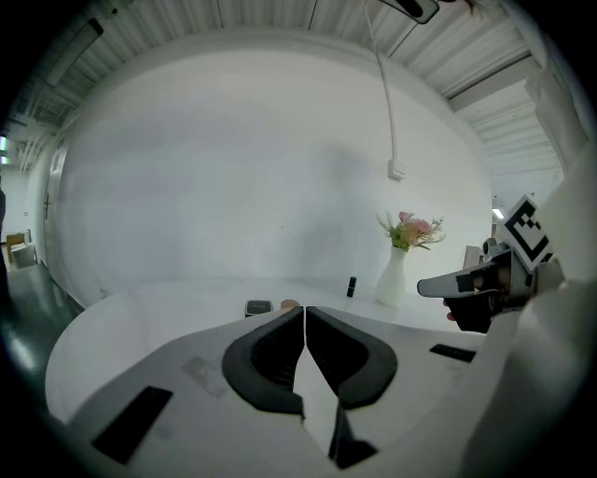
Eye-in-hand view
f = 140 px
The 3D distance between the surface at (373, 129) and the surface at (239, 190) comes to 0.722 m.
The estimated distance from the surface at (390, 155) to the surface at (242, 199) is 0.748 m.
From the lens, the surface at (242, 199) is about 0.512 m away.
